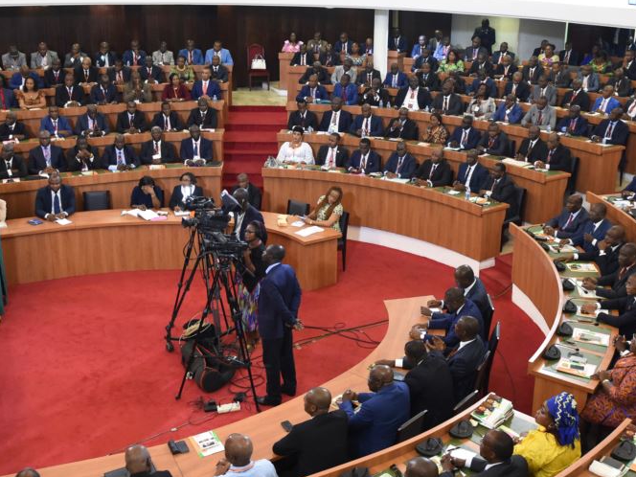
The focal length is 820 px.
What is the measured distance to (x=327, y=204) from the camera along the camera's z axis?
12245mm

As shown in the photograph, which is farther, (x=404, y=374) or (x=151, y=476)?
(x=404, y=374)

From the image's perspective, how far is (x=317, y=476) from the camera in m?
5.61

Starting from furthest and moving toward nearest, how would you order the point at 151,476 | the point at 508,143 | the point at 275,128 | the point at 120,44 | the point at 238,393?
the point at 120,44 → the point at 275,128 → the point at 508,143 → the point at 238,393 → the point at 151,476

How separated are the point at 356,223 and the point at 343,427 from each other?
791cm

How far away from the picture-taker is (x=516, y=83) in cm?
1626

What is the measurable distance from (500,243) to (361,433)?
659cm

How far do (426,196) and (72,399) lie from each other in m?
6.40

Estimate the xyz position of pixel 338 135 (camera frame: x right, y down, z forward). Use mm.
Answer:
(361, -1787, 14317)

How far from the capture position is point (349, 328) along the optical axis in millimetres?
10643

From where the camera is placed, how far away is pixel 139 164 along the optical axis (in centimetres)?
1404

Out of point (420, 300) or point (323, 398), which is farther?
point (420, 300)

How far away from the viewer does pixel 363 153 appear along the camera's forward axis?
14.0m

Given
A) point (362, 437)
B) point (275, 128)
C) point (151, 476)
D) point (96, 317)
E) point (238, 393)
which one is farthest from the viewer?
point (275, 128)

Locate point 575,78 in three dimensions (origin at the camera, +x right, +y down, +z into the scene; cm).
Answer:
(531, -331, 1686)

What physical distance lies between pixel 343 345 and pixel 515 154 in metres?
5.40

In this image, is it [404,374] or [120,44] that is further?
[120,44]

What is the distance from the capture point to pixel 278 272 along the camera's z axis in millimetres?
8268

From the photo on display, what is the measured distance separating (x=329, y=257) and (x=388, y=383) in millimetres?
5232

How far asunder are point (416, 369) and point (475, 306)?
4.91 ft

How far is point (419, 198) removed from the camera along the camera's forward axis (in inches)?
516

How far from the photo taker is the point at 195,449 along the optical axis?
254 inches

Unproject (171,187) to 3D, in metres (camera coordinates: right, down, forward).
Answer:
(-2.40, -0.84, 13.68)
